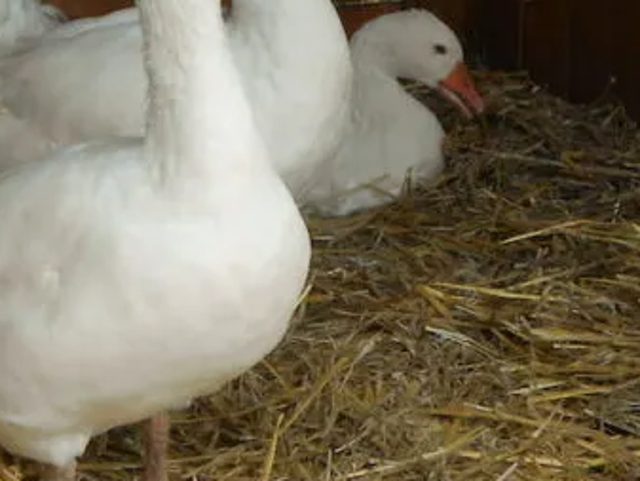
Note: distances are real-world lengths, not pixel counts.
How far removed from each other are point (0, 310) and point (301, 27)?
1.27m

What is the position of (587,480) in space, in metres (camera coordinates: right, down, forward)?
(0.54, 0.49, 4.46)

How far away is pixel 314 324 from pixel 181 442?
2.17 feet

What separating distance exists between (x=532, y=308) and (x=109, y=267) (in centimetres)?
173

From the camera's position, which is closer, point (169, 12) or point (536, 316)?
point (169, 12)

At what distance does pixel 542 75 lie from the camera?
22.8 ft

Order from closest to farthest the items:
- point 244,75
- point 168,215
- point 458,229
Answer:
point 168,215 < point 244,75 < point 458,229

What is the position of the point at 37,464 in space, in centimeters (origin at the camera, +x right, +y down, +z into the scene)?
(-59, 46, 446)

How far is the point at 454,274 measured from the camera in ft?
18.0

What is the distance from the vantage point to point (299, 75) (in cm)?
490

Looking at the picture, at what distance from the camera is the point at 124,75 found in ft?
16.3

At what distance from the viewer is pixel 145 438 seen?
4.25 m

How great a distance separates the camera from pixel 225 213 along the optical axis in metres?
3.76

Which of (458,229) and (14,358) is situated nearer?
(14,358)

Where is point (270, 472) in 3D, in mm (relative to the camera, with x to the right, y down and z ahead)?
(-103, 475, 4452)

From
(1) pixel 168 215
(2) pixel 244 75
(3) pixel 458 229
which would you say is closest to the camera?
(1) pixel 168 215

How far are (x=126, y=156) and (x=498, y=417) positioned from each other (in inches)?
46.7

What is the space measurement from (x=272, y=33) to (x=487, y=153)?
5.14 feet

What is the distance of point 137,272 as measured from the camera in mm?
3754

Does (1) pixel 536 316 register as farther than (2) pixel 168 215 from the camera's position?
Yes

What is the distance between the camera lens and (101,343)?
3809mm

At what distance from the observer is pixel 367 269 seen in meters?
5.52

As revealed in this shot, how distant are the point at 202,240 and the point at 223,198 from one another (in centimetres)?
9
